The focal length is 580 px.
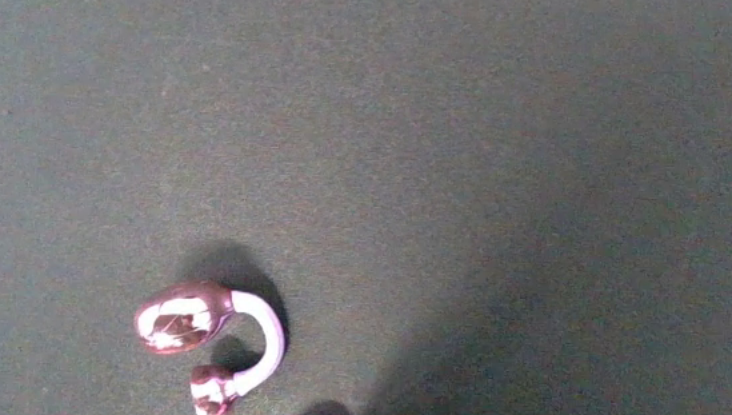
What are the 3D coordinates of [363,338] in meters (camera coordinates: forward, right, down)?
(0.117, 0.000, 0.026)

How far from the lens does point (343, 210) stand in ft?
0.384

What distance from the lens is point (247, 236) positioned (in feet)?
0.403

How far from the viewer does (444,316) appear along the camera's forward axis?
11.2 centimetres

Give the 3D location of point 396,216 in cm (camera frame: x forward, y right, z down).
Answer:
(11.4, 0.6, 0.2)

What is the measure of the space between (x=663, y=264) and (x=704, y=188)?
0.015 meters

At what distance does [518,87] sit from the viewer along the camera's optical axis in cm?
10.7

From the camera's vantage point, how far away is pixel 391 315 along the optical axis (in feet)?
0.377

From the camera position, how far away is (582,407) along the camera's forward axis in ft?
0.347

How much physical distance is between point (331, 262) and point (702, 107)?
75mm

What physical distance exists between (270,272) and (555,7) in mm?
77

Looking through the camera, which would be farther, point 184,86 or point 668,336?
point 184,86

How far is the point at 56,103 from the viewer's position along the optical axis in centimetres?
13.5

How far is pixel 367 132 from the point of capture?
115mm

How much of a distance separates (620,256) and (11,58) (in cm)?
14.0

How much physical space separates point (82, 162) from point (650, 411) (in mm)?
129

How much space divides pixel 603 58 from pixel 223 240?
8.4 cm

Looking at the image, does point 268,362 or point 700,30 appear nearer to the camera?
point 700,30

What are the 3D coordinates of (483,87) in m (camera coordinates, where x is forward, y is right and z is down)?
(0.109, 0.022, -0.023)

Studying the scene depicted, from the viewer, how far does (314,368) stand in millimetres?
120
